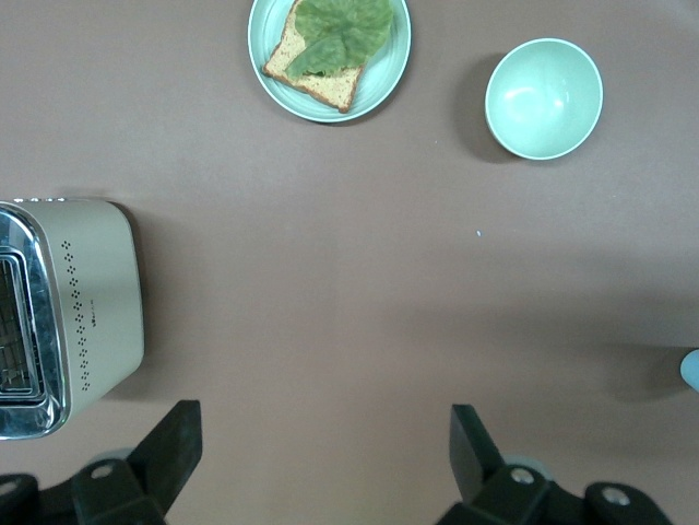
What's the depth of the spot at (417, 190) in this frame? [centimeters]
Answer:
56.3 cm, roughly.
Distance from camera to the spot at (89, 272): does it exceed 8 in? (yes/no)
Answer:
yes
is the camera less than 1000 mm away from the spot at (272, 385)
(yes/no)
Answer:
yes
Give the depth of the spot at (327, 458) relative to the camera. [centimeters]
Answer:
I'd say 63.2 cm.
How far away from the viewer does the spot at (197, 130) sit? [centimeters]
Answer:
I'd say 55.8 cm.
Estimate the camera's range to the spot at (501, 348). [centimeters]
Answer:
About 59.6 cm from the camera.
